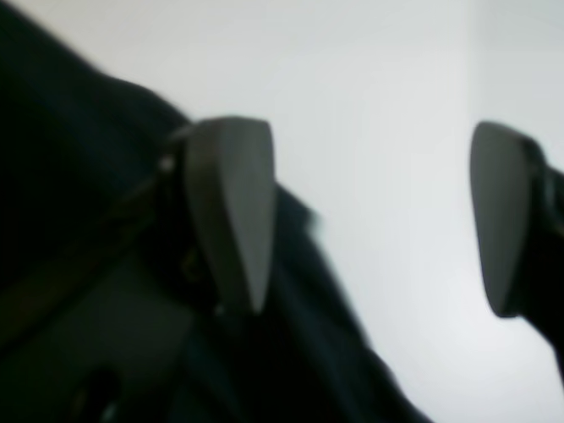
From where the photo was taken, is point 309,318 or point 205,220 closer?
point 205,220

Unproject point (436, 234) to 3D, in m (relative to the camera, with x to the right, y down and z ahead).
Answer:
(0.076, 0.012, 0.219)

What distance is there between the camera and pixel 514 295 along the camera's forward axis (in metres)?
0.08

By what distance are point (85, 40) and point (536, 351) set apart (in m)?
0.25

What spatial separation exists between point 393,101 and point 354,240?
78 millimetres

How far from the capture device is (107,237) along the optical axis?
82mm

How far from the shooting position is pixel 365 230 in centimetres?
21.5

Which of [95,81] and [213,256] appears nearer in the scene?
[213,256]

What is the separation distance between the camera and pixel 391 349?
0.664ft

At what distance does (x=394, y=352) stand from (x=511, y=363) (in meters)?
0.06

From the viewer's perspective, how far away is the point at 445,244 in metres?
0.22

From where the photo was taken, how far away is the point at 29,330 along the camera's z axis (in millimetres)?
64

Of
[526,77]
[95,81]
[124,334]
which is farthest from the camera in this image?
[526,77]

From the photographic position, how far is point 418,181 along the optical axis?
0.23 m

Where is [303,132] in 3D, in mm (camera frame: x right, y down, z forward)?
(11, -38, 224)

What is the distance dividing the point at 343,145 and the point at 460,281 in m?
0.09

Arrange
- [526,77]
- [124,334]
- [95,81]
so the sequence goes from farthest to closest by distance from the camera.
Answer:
[526,77] > [95,81] > [124,334]

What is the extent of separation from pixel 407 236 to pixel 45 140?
0.15 metres

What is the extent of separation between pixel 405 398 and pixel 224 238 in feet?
0.49

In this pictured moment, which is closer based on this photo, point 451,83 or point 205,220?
point 205,220

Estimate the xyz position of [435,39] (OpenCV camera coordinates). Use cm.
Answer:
(8.8, -9.9, 25.0)

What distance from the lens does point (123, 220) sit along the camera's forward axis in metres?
0.09

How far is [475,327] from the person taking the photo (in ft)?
0.69
